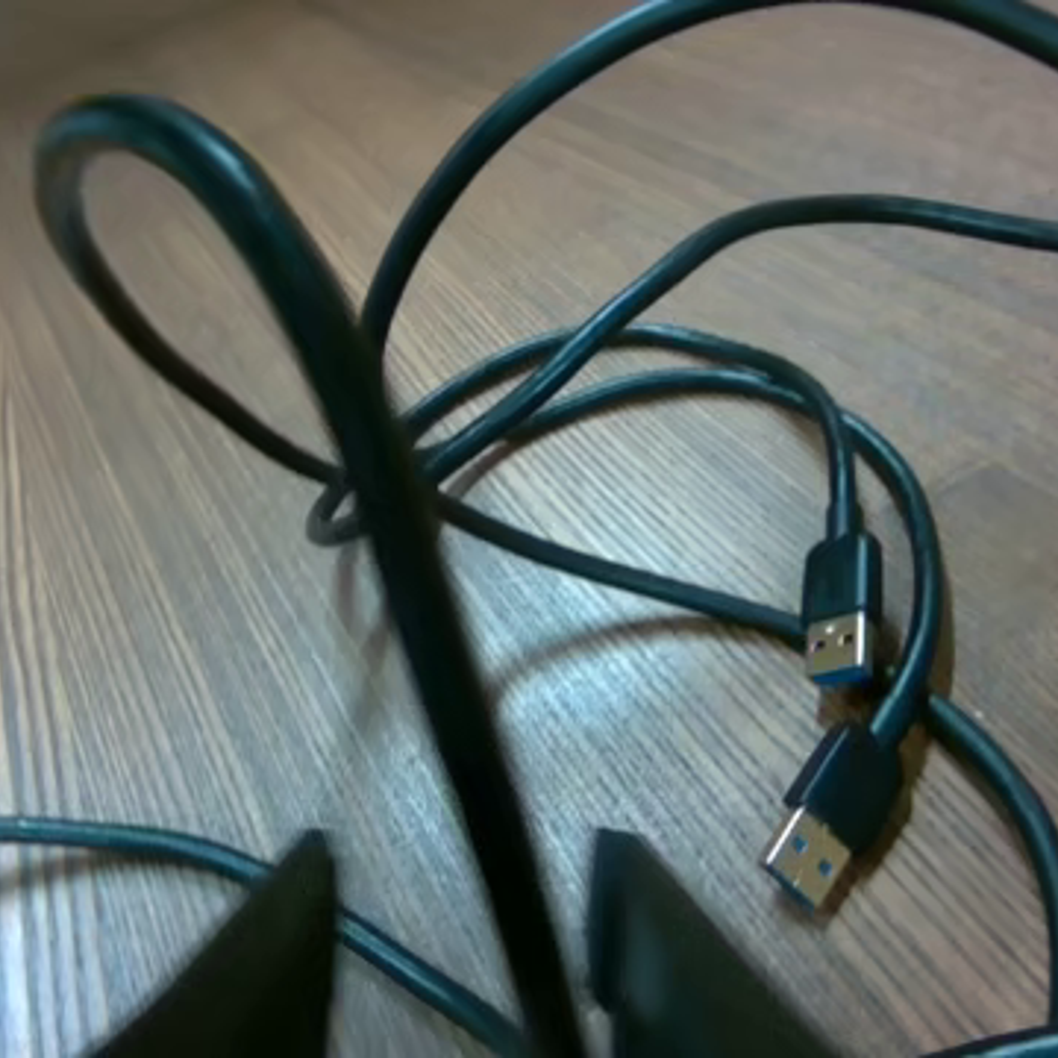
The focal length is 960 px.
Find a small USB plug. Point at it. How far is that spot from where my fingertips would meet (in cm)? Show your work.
Where the fingertips would meet: pixel (472, 877), depth ~ 9.5 cm
Small USB plug: pixel (841, 612), depth ~ 18.3 cm
Ahead = object depth - fingertip depth = 18.3 - 9.5 = 8.8 cm
Right of the fingertips ~ 7.1 cm
Down from the fingertips ~ -1.8 cm
Straight-line distance = sqrt(ahead**2 + right**2 + down**2) = sqrt(8.8**2 + 7.1**2 + (-1.8)**2) = 11.4 cm
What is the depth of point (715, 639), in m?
0.205
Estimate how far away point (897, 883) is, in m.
0.162
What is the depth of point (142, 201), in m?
0.440
